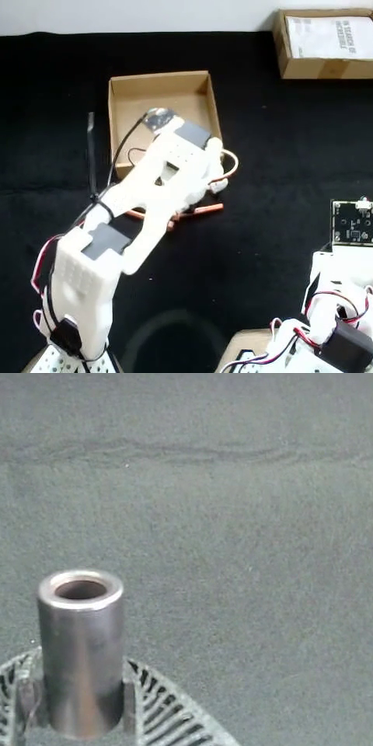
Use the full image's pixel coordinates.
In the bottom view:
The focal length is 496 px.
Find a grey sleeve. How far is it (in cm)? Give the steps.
Pixel: (80, 647)
Opposite edges: (80, 569), (80, 738)
Size in the image = 738 − 569 = 169 px
Actual size ≈ 4.2 cm
Depth = focal length × actual size / size in the image = 496 × 4.2 / 169 = 12.3 cm
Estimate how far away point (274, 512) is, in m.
0.327
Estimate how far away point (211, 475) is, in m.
0.318
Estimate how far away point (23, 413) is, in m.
0.280
